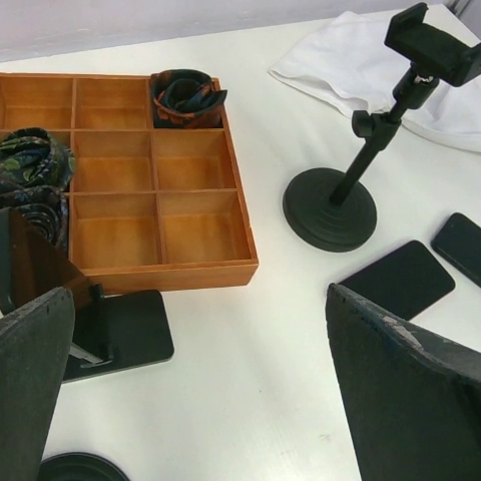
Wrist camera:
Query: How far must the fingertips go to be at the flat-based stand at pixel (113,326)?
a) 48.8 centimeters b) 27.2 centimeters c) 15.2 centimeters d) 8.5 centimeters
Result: b
